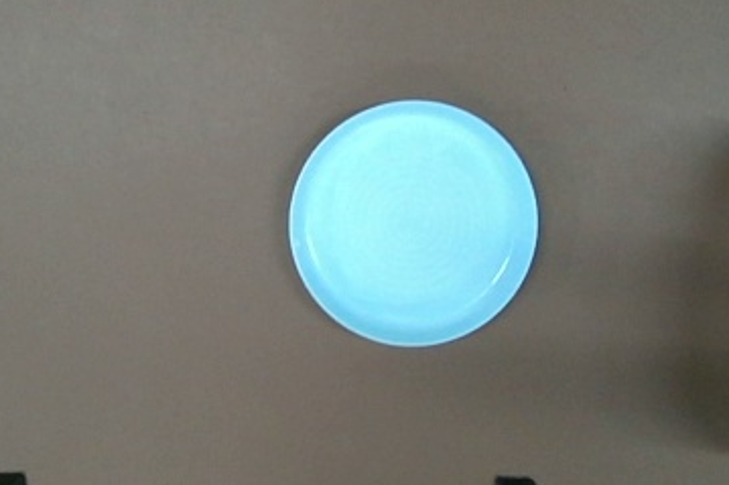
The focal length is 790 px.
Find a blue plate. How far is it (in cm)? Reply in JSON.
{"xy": [413, 214], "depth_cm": 60.4}
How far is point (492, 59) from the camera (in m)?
0.597
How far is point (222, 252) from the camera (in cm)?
62.3
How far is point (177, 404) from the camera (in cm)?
63.6
